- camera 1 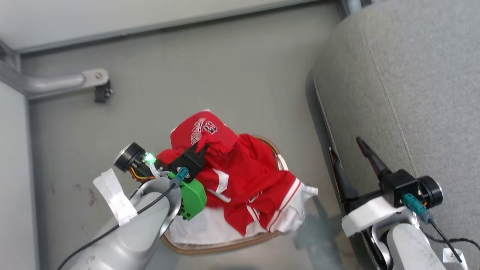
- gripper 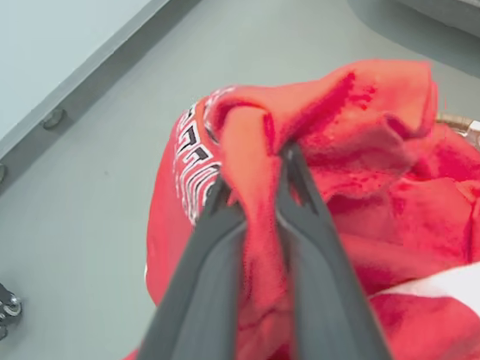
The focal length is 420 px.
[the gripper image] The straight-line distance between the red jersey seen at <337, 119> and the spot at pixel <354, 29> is 49.9 cm.
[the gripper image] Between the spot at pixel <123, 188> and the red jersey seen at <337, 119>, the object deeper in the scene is the spot at pixel <123, 188>.
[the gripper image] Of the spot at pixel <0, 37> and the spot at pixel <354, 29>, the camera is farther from the spot at pixel <354, 29>.
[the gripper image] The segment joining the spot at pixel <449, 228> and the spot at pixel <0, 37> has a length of 47.9 cm.
